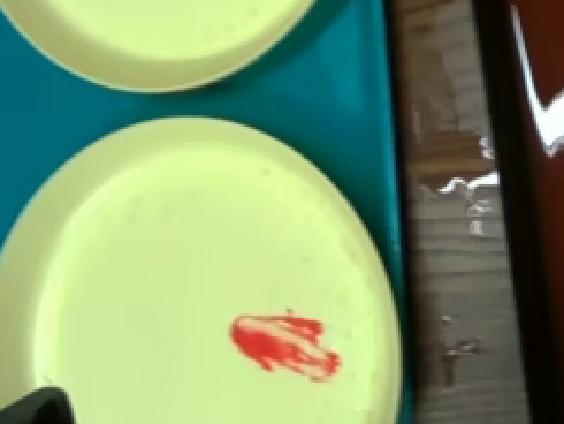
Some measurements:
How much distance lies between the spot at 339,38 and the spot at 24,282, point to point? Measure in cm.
17.1 cm

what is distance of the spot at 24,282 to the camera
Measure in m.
0.344 m

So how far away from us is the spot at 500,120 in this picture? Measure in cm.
26.7 cm

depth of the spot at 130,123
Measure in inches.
13.4 in

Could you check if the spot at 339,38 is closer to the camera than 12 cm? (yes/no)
no

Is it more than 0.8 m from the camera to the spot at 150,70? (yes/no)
no

